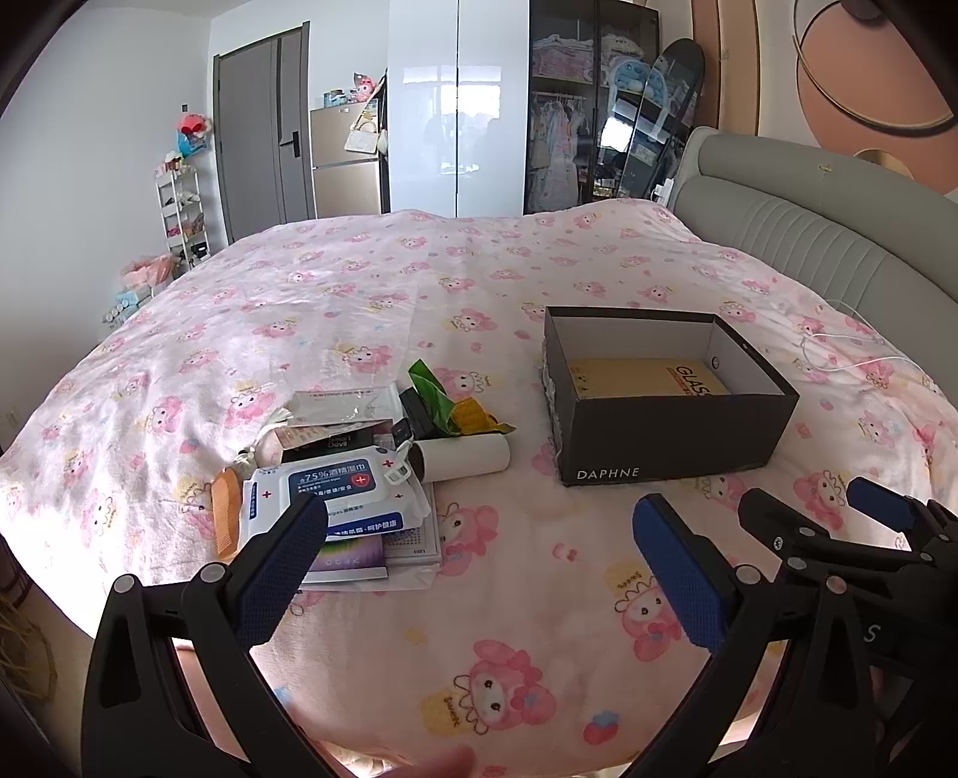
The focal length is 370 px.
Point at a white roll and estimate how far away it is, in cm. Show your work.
Location: (470, 455)
Endpoints: (457, 437), (462, 477)
Size in the image = sqrt((462 - 457)^2 + (477 - 437)^2) = 40 px
Physical size: about 4.0 cm
Depth = focal length * physical size / size in the image = 370 * 4.0 / 40 = 37.0 cm
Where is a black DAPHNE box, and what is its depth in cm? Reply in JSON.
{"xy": [696, 430], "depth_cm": 34.6}
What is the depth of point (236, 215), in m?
2.32
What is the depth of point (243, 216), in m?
2.33
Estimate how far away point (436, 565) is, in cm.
29.4
